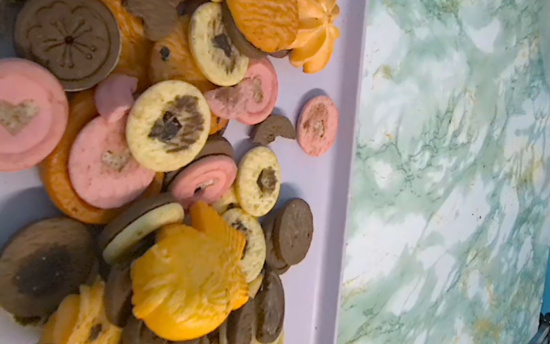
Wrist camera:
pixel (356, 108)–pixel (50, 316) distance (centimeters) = 17.6
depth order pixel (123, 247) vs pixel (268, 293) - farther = pixel (268, 293)
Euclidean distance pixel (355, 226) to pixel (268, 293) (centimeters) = 10.4
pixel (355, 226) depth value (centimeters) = 31.5
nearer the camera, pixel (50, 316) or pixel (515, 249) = pixel (50, 316)
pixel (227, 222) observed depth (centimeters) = 21.7
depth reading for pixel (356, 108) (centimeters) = 26.3
